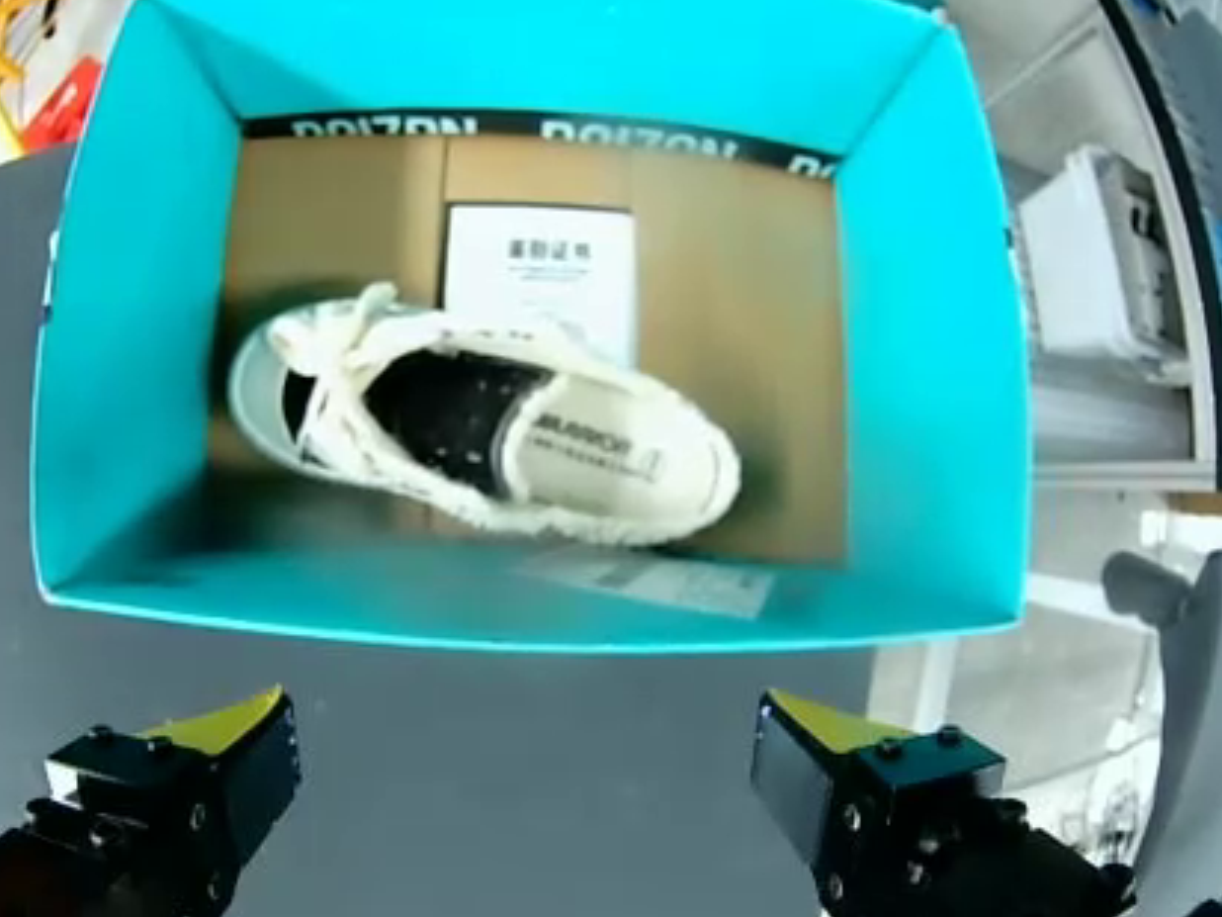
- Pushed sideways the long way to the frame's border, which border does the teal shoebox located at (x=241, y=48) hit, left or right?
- right
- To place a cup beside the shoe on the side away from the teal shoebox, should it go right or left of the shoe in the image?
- right
